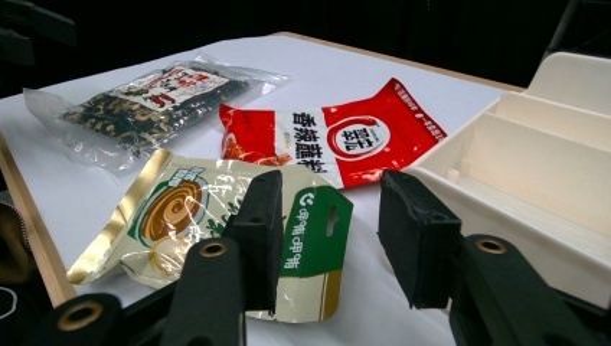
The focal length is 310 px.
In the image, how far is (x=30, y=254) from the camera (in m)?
0.276

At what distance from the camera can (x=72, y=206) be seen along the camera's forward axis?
10.58 inches

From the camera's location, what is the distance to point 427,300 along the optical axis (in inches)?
3.07

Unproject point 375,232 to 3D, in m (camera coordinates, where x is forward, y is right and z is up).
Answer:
(0.231, 0.052, -0.044)

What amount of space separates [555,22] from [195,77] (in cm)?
193.4

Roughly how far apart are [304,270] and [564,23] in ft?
5.435

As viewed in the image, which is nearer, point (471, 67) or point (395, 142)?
point (395, 142)

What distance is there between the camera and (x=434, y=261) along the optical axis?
2.93 inches

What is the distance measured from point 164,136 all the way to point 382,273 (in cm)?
25.4

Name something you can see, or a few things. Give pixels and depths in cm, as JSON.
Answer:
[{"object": "beige-and-green packet", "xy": [216, 216], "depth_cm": 23.0}]

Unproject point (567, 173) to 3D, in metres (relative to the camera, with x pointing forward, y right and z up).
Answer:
(0.220, 0.186, 0.000)

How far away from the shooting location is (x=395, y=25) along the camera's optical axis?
1.521 m

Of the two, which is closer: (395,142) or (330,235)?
(330,235)

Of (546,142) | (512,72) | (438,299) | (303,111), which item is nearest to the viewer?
(438,299)

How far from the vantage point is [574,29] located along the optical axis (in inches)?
57.39

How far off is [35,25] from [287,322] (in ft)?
1.209

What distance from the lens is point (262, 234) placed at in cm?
7.3

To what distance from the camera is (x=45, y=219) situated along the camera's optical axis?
25.9cm
